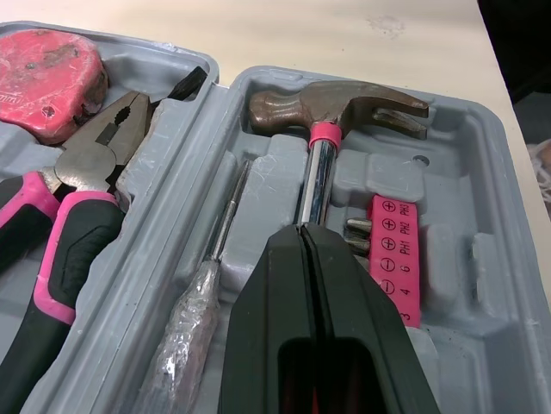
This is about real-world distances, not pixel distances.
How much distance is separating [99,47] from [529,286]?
0.209 m

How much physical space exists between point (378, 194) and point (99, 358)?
102mm

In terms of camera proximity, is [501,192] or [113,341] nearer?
[113,341]

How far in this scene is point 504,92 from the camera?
0.597ft

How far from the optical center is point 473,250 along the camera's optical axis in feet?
0.372

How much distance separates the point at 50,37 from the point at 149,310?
0.151 m

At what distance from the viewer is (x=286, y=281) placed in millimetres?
69

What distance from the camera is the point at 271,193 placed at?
0.125m

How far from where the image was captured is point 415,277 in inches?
4.15

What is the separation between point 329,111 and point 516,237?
0.083m

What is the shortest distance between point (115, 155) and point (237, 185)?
0.050 metres

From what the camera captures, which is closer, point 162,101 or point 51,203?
point 51,203

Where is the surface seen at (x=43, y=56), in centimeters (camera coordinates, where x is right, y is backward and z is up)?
(-10.8, -15.9, 7.1)

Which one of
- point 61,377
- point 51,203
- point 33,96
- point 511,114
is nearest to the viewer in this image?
point 61,377

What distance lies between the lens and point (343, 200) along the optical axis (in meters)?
0.127

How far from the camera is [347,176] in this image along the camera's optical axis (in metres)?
0.130

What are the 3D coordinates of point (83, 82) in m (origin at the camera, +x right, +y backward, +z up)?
(-0.085, -0.152, 0.056)

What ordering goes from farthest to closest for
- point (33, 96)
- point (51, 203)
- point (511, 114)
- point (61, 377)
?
point (511, 114), point (33, 96), point (51, 203), point (61, 377)

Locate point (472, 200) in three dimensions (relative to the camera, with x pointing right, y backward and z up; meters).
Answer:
(0.078, -0.130, 0.003)

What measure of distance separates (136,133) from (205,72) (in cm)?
4.6

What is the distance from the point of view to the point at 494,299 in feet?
0.339

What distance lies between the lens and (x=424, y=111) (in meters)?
0.142

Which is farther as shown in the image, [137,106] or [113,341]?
[137,106]
